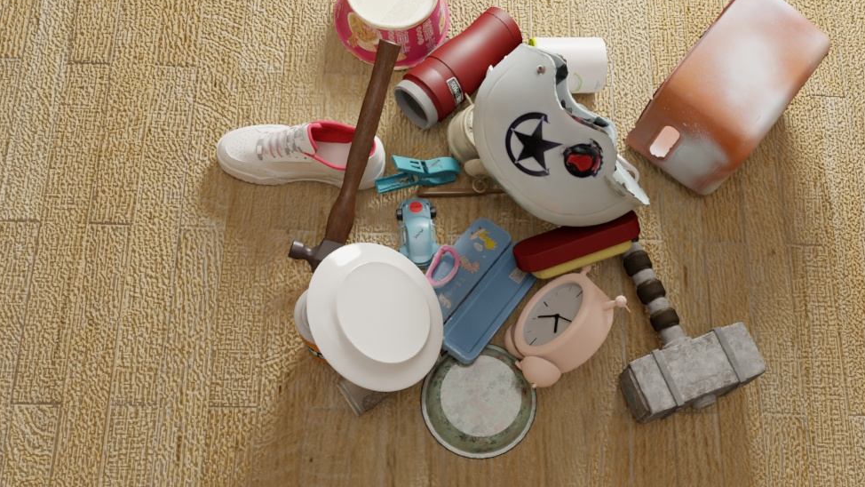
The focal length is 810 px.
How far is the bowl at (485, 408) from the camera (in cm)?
108.3
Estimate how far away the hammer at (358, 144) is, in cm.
108.4
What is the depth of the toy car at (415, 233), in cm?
114.8
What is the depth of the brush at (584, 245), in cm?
110.2
